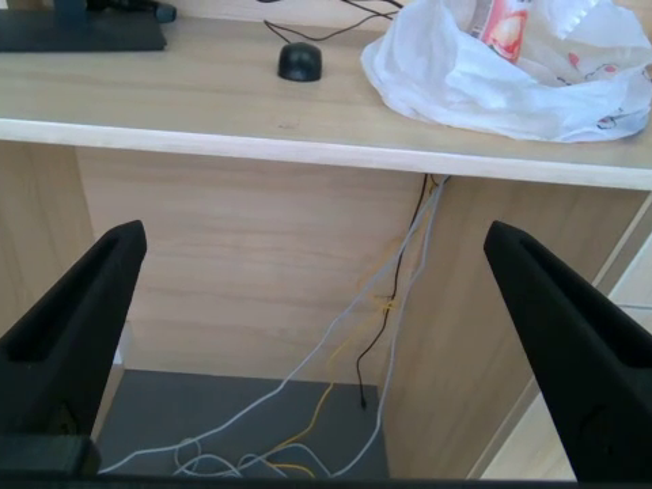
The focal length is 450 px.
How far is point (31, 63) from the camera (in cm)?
49.9
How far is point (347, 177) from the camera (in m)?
0.888
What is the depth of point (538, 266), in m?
0.110
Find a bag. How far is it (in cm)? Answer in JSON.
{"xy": [572, 95], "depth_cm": 34.6}
